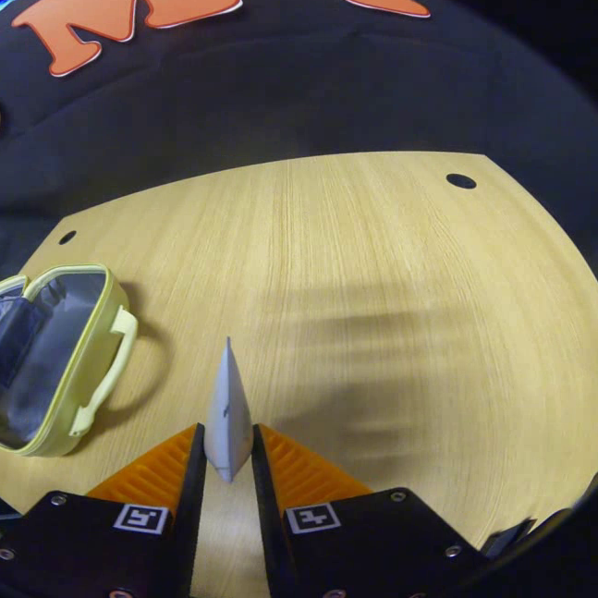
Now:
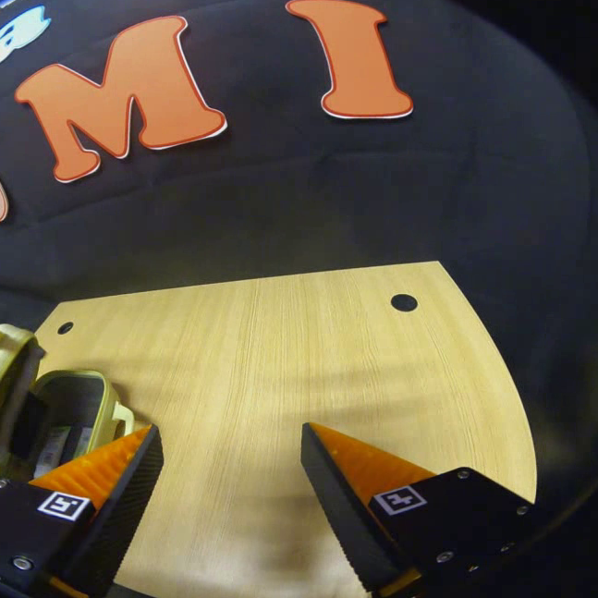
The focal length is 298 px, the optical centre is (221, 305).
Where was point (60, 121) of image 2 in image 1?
[58, 26]
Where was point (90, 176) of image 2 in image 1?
[89, 64]
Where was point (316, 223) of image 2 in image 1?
[351, 98]
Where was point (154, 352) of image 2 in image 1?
[170, 243]
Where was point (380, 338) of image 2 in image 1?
[445, 216]
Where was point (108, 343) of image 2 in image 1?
[114, 243]
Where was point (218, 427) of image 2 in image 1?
[260, 316]
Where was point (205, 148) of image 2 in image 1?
[219, 24]
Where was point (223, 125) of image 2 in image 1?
[238, 2]
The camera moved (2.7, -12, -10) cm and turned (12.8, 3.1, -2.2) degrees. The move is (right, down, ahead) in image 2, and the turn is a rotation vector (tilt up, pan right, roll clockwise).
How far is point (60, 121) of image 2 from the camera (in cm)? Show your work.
Match in image 1: (58, 26)
Lens distortion: too large to triangulate
Depth ≈ 39.5 cm
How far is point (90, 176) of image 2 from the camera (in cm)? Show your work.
Match in image 1: (89, 64)
Lens distortion: too large to triangulate
Depth ≈ 50.1 cm
